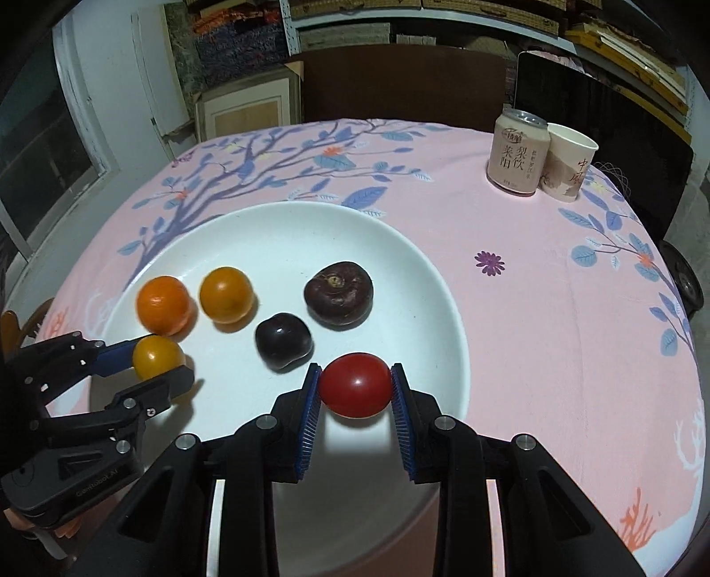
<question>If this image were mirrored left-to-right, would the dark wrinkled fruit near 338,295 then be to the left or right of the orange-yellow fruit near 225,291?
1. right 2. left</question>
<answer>2</answer>
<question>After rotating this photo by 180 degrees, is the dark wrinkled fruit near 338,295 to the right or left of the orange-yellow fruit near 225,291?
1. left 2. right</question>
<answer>1</answer>
